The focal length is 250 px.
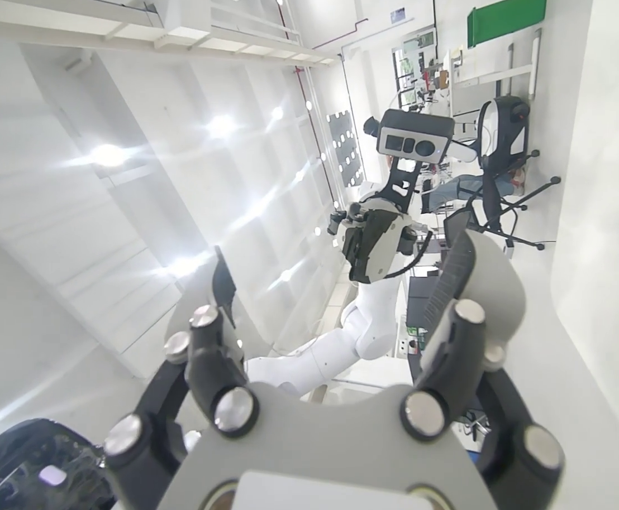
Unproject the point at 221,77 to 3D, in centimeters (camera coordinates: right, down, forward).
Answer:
(-148.9, -306.6, 418.3)

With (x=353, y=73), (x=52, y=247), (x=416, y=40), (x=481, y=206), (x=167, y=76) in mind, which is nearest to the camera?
(x=481, y=206)

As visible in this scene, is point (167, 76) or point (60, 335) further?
point (167, 76)

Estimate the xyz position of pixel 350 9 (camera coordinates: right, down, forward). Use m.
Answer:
(0.904, -5.365, 4.919)

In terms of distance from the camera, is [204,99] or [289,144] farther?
[289,144]

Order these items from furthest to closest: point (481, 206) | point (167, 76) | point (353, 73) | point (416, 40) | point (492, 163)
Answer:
point (353, 73) > point (416, 40) > point (167, 76) > point (481, 206) > point (492, 163)

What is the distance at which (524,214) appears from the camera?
2.247m

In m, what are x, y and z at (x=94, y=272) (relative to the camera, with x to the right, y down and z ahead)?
(-2.594, 0.186, 3.338)

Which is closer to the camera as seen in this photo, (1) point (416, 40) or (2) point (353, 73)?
(1) point (416, 40)

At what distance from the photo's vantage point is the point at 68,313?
323.1cm

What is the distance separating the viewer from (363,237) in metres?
0.193

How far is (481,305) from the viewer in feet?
0.237

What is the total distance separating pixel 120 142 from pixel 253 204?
6.562 ft

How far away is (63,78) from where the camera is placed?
10.268 feet

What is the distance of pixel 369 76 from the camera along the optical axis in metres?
5.383

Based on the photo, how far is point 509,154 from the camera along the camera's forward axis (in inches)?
81.41

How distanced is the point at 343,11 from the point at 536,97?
17.352 ft

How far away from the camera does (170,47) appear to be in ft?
12.467

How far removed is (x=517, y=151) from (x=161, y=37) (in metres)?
5.093

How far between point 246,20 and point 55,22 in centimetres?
284.7

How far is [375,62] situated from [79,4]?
16.551 feet

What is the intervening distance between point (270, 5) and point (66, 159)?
4.898m

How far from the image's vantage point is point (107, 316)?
3451 millimetres
